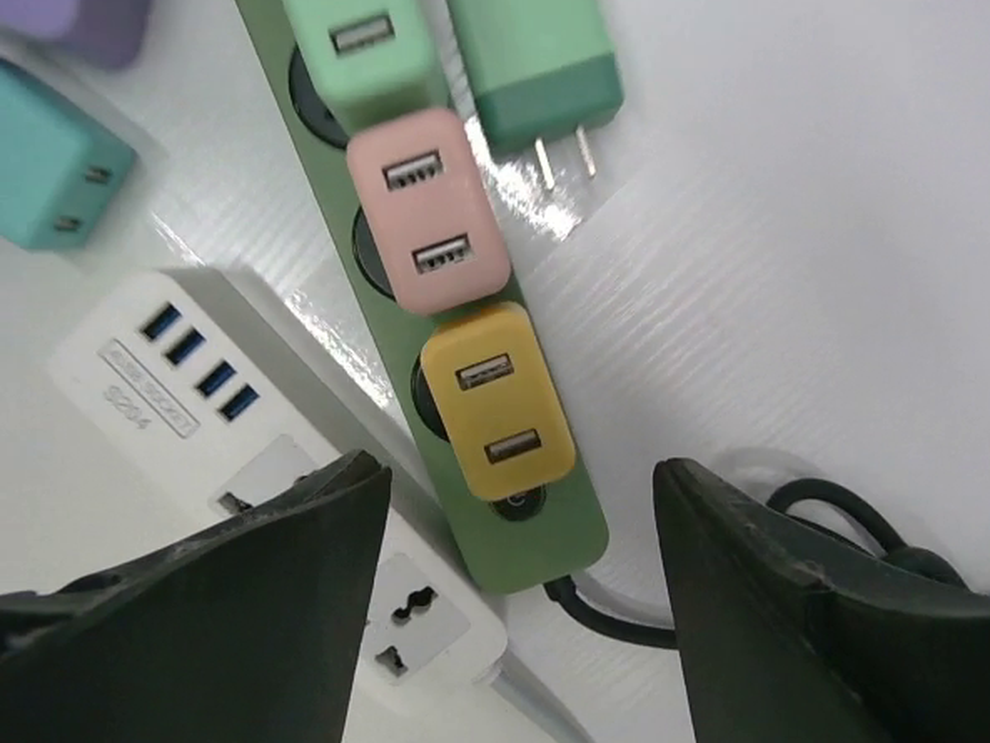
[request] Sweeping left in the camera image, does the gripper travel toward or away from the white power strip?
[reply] toward
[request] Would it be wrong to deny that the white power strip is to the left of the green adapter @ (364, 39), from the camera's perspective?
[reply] yes
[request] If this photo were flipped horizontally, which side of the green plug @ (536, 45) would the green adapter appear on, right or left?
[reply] right
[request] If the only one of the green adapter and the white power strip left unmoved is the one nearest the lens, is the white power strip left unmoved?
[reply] no
